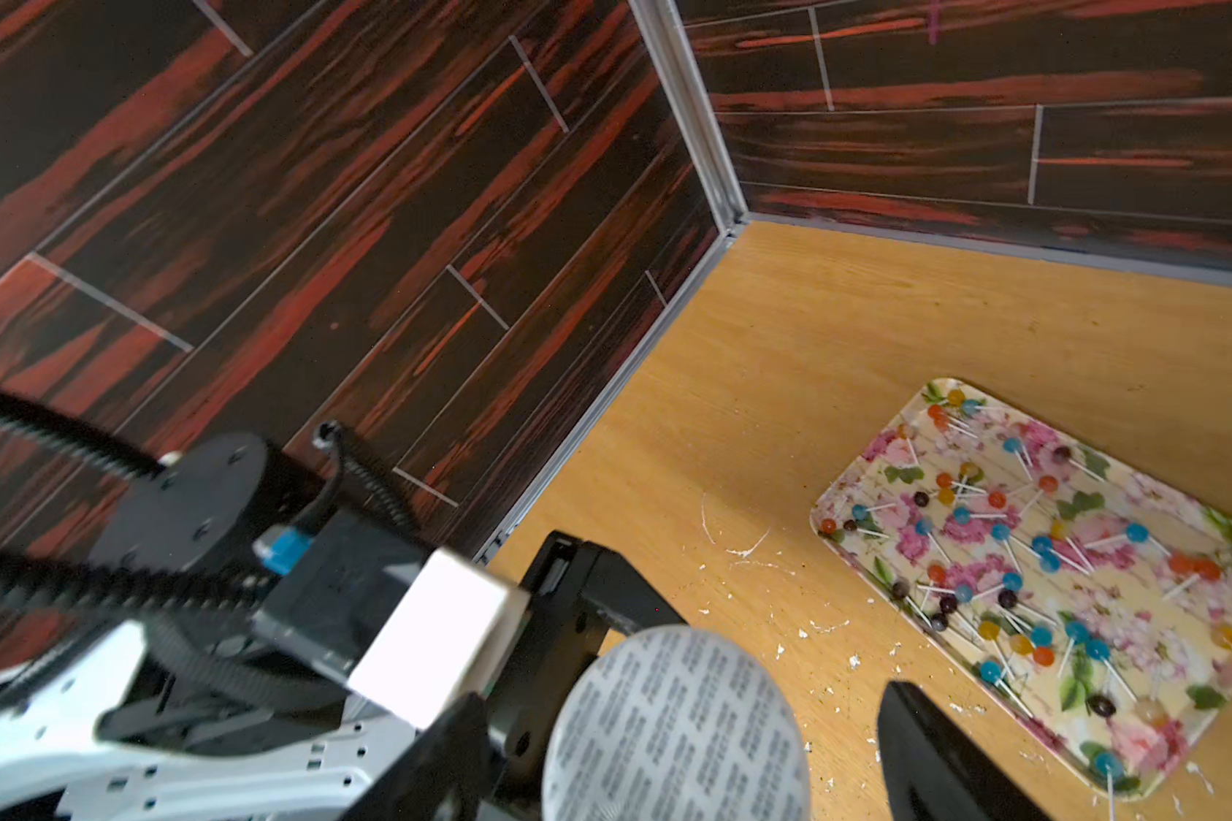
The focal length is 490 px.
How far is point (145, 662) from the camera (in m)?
0.232
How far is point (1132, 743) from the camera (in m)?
0.338
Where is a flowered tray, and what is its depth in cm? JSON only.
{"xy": [1141, 545], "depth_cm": 38.9}
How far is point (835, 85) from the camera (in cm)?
58.6
